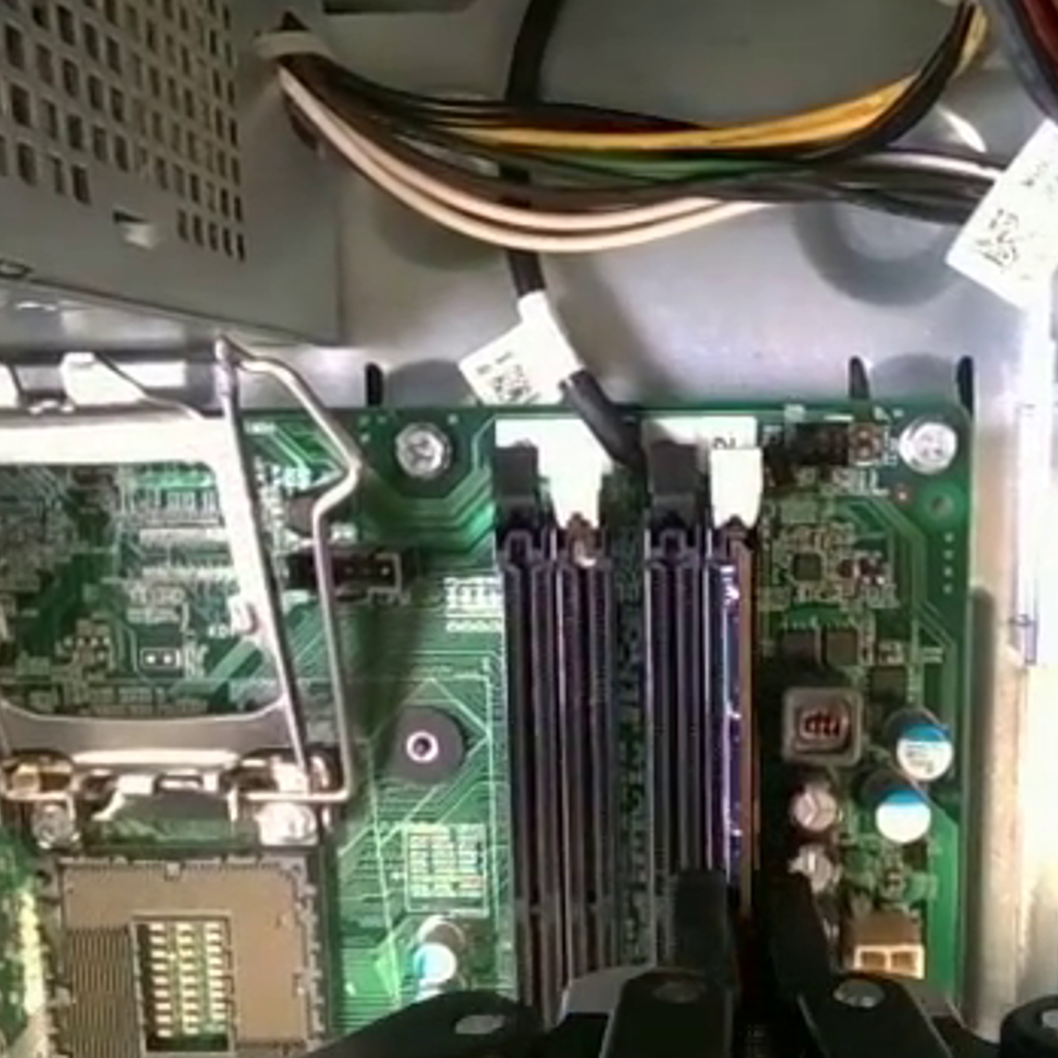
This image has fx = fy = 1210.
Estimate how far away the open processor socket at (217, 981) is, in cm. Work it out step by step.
Real span ≈ 4.1 cm
Endpoints: (57, 987), (321, 978)
Apparent span = √((321 − 57)² + (987 − 978)²) = 264 px
Depth = focal length × real span / apparent span = 1210 × 4.1 / 264 = 18.8 cm
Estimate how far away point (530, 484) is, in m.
0.156
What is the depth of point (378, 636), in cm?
17.6
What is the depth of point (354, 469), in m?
0.151
